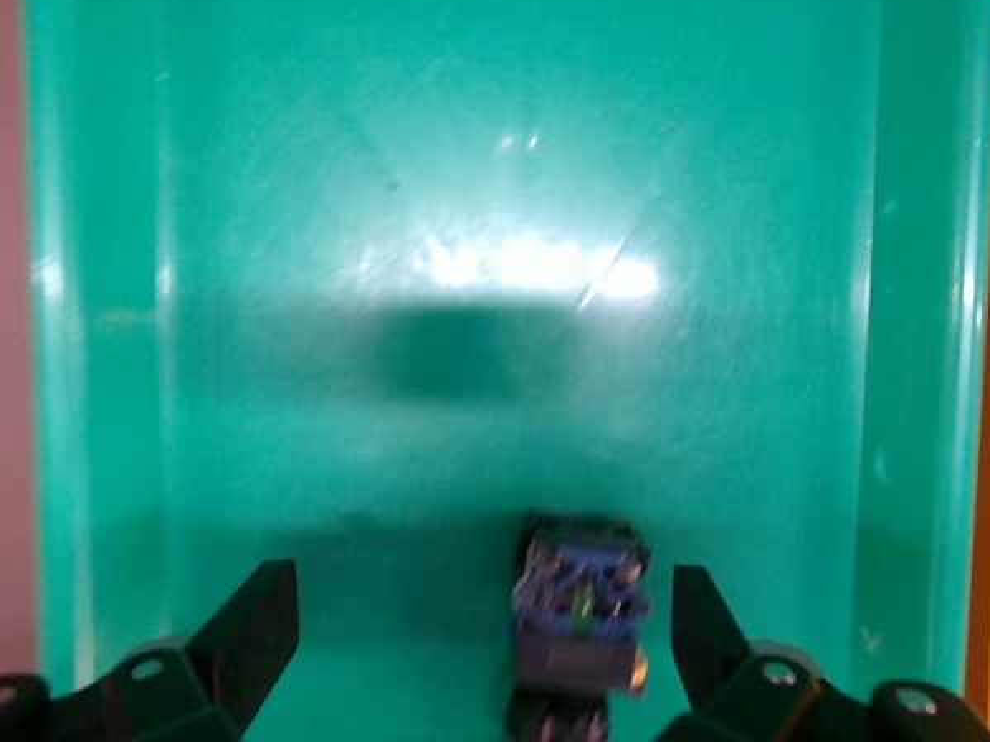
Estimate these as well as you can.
Input: how far r the fingers from the button at column 579, row 607
Output: 0.025 metres
